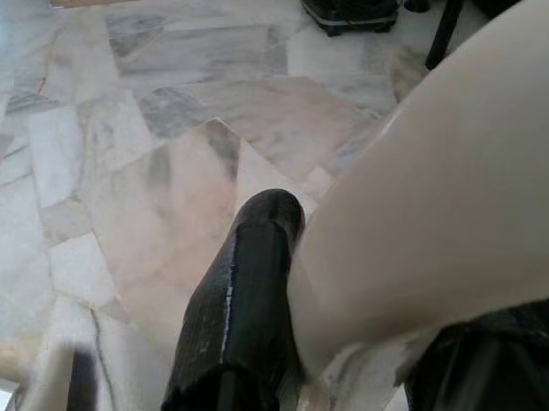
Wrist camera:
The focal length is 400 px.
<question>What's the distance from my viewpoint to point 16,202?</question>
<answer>930mm</answer>
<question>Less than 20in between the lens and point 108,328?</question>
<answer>no</answer>
